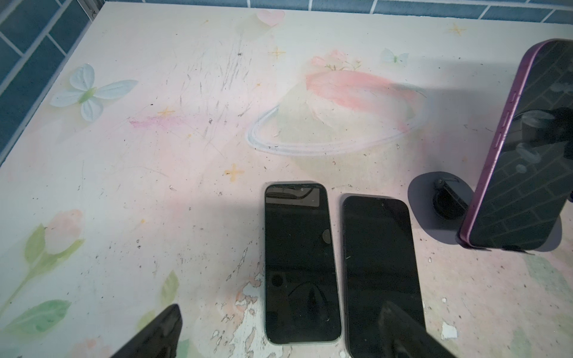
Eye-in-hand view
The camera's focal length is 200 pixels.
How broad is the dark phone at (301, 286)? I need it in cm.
7.2 cm
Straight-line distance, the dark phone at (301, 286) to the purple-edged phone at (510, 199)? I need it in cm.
18.7 cm
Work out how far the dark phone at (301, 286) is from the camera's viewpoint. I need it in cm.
19.8 cm
